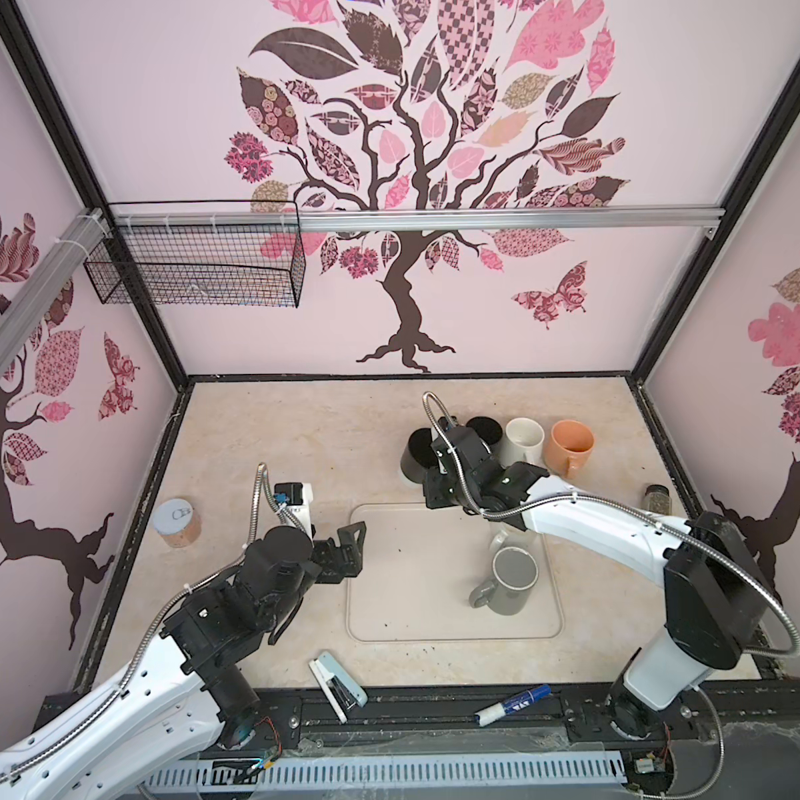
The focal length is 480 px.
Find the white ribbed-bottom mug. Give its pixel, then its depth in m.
(523, 441), 1.077 m
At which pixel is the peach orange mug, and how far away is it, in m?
(569, 452), 0.986 m
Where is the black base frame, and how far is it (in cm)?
(761, 745), 73.2 cm
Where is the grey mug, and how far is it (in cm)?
(515, 571), 79.3 cm
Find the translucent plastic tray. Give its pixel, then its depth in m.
(423, 563), 0.924 m
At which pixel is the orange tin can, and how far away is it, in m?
(177, 521), 0.919 m
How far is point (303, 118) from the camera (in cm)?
81.8
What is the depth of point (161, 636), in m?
0.501
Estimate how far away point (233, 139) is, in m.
0.842
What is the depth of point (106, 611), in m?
0.918
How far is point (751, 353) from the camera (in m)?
0.899
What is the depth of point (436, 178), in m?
0.908
